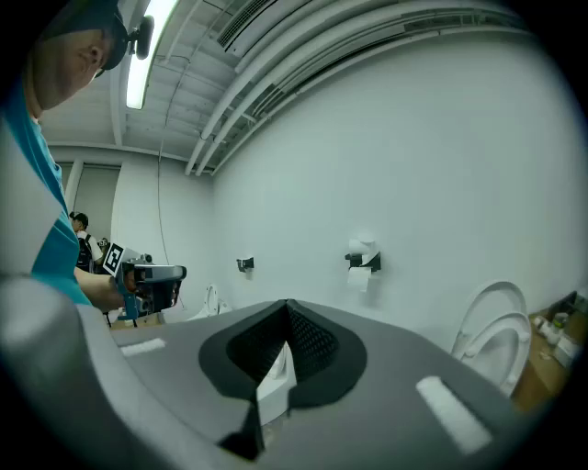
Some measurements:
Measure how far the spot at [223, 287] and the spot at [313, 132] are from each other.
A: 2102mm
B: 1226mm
A: 2102mm
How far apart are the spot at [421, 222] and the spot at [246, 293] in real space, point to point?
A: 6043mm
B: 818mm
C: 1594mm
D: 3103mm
C: 1594mm
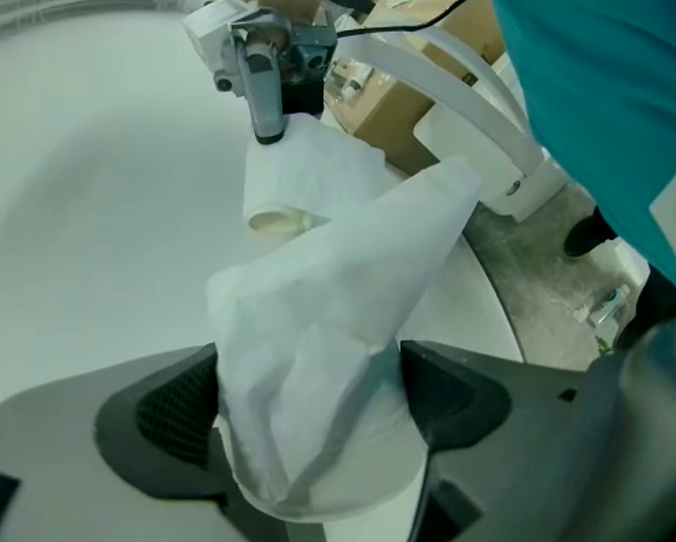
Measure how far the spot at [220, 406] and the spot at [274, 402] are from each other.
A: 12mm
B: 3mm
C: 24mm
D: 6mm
C: 24mm
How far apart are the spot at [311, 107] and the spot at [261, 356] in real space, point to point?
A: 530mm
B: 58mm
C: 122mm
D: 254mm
D: 254mm
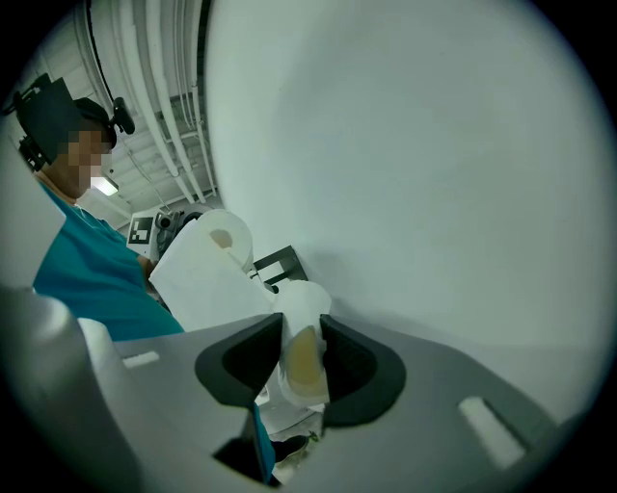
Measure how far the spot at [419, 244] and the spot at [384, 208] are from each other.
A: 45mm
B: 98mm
A: 45mm
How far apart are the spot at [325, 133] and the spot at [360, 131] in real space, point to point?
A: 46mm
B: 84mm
A: 46mm
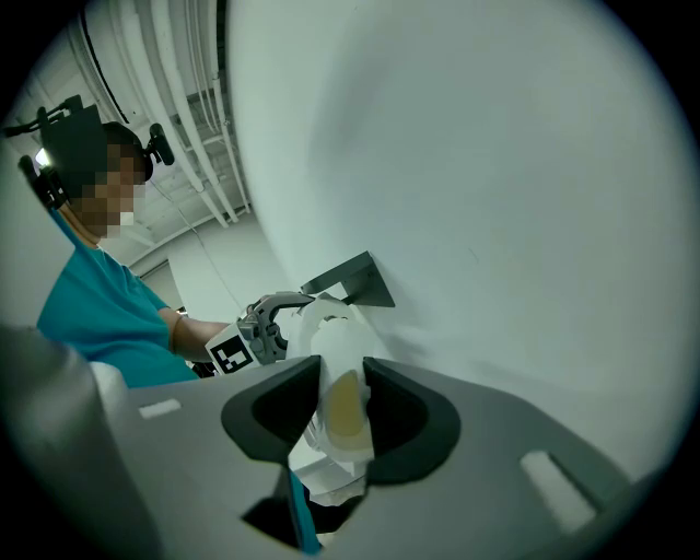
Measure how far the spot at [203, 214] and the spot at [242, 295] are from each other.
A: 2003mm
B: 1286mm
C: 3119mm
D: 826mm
B: 1286mm
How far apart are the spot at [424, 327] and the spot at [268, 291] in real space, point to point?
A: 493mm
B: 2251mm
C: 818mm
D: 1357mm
B: 2251mm
